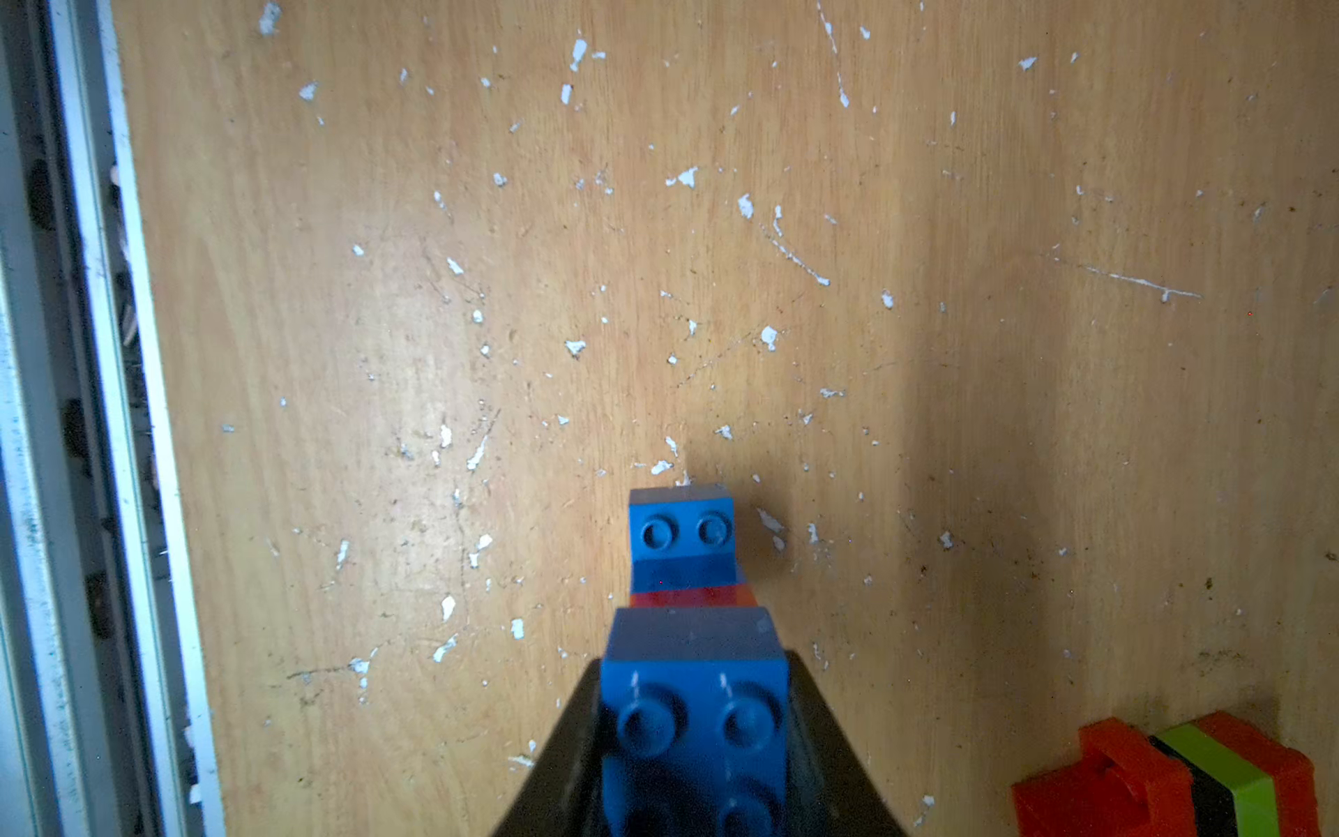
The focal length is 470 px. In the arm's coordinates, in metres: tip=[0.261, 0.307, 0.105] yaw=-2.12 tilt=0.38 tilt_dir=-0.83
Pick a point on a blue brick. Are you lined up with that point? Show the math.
Blue brick: at (681, 521)
Where the gripper would land: (681, 682)
Error right in the image ≈ 0.004 m
Error up in the image ≈ 0.019 m
Image right, in the arm's axes = (cos(yaw), sin(yaw)) = (cos(-2.12), sin(-2.12)) = (-0.522, -0.853)
Image up, in the arm's axes = (-sin(yaw), cos(yaw)) = (0.853, -0.522)
Move = error right · image right + error up · image up = 0.004 · (-0.522, -0.853) + 0.019 · (0.853, -0.522) = (0.014, -0.013) m
New position = tip + move = (0.261, 0.307) + (0.014, -0.013) = (0.275, 0.294) m
Distance to move = √(0.014² + (-0.013)²) = 0.019 m
Lined up (within 0.02 m)? 0.019 < 0.02, so yes
